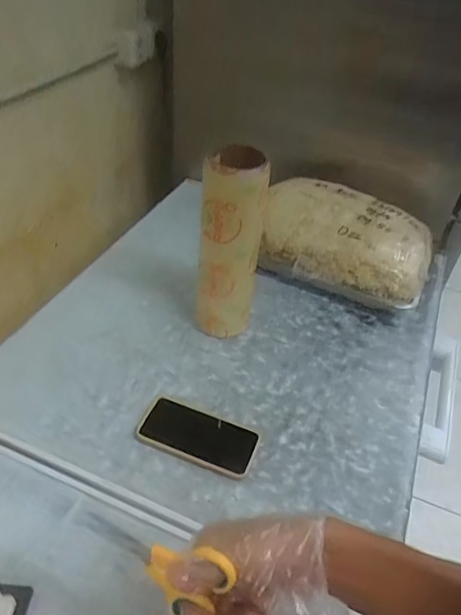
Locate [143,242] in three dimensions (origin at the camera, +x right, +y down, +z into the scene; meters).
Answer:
(-0.167, -0.125, 0.934)

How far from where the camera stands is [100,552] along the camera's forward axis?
0.572 m

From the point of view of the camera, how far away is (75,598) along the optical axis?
0.533 m

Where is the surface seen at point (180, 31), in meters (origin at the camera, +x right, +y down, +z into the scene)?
(-0.119, -0.660, 1.161)

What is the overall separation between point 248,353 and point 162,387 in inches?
6.34

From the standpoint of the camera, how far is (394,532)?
0.629 meters

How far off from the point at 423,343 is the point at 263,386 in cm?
32.9

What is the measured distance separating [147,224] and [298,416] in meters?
0.458

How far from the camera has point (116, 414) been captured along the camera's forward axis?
2.377 ft

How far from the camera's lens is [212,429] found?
2.294 feet

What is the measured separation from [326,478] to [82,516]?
32.2cm

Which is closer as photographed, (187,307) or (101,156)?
(187,307)

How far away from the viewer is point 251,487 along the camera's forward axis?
25.35 inches

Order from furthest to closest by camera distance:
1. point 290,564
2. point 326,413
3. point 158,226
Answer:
1. point 158,226
2. point 326,413
3. point 290,564

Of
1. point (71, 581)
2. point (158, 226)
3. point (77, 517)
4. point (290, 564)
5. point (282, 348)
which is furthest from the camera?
point (158, 226)

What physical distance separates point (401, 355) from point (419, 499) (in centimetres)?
89.7

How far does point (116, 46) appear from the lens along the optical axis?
47.32 inches

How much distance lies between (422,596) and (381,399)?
0.451 metres

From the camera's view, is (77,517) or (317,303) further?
(317,303)

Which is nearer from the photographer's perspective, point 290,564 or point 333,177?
point 290,564

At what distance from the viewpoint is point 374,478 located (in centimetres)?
68.0

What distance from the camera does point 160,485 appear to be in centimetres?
64.1

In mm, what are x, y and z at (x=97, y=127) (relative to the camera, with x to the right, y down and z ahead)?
(-396, -537, 1453)
